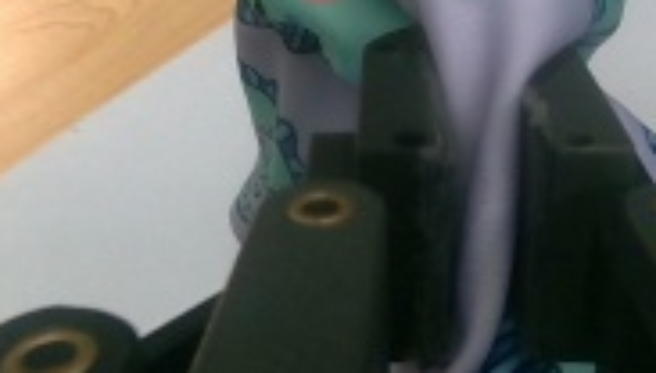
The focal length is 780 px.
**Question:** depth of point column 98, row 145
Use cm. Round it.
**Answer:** 30

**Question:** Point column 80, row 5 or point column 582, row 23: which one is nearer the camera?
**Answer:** point column 582, row 23

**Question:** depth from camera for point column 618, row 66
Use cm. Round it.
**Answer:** 33

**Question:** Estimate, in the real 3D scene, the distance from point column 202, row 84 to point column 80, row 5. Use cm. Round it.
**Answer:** 9

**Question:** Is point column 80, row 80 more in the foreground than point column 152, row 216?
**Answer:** No

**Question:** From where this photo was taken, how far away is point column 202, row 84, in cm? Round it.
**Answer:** 32

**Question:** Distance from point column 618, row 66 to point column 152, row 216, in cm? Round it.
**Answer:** 21

